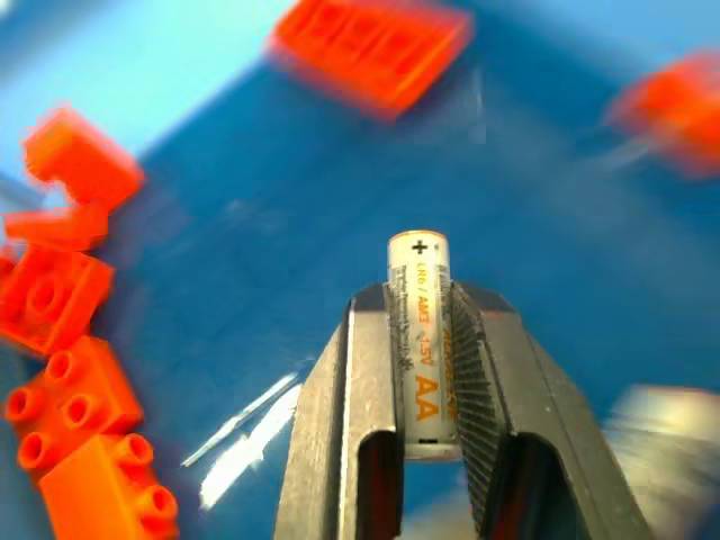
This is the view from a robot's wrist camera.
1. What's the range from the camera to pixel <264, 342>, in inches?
About 5.2 in.
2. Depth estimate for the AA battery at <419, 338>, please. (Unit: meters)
About 0.089 m.
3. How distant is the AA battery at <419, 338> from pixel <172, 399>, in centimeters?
About 8.3 cm.
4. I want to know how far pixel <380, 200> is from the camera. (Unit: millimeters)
About 136 mm.
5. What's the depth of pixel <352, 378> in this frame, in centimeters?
About 6.7 cm.
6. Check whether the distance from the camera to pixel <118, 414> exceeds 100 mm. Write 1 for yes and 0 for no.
1
